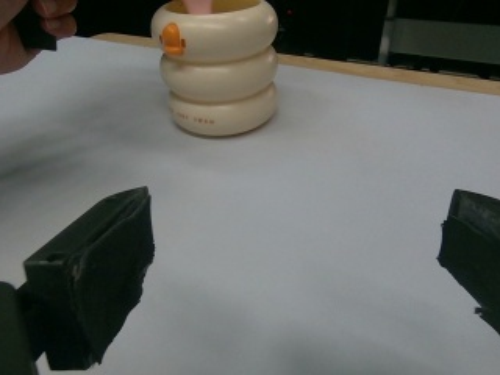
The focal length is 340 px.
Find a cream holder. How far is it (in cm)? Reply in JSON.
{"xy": [219, 61], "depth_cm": 25.7}
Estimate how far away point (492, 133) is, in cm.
29.0
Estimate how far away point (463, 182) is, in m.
0.24
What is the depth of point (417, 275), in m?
0.18
